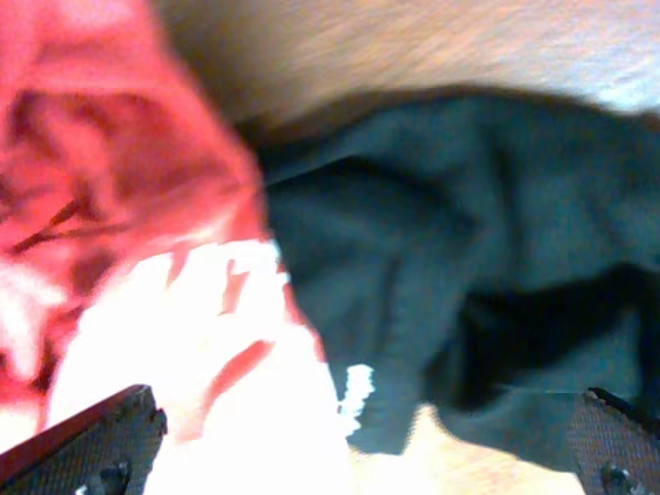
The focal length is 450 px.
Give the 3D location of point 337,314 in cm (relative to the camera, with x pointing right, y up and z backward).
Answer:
(0.4, -2.9, -19.6)

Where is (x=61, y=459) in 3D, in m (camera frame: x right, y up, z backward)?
(-0.039, -0.031, -0.069)

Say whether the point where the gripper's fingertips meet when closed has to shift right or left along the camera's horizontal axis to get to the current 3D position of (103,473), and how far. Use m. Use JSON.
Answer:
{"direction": "left", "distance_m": 0.046}

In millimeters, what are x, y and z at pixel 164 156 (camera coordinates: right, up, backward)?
(-63, 35, -175)

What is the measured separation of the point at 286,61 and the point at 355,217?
6.7 centimetres

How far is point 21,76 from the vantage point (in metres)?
0.17

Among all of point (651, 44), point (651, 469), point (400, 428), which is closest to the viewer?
point (651, 469)

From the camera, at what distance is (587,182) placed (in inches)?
6.54

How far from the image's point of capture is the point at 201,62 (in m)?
0.18

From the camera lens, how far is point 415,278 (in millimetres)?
183

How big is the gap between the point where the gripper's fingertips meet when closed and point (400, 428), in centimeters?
14.2

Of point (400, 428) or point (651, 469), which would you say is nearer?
point (651, 469)

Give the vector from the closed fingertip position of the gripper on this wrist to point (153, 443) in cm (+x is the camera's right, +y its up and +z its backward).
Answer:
(-4.5, -0.7, -0.3)

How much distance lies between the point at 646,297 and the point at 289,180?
0.525ft

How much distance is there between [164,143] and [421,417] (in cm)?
17.9

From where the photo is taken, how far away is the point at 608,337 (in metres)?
0.18

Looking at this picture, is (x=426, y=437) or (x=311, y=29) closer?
(x=311, y=29)

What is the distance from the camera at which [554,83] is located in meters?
0.16

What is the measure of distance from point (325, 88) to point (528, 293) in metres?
0.12

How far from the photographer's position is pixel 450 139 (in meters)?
0.17

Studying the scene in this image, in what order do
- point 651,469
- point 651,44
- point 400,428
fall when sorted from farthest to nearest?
point 400,428, point 651,44, point 651,469

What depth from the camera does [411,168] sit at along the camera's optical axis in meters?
0.18

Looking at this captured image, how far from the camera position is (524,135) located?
6.62 inches

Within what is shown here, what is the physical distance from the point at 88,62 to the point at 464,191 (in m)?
0.15

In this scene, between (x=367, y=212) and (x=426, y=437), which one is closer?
(x=367, y=212)

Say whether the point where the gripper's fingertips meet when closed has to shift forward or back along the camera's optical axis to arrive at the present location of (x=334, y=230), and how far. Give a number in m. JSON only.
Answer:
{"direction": "forward", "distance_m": 0.086}

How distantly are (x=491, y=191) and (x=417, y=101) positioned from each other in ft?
0.15
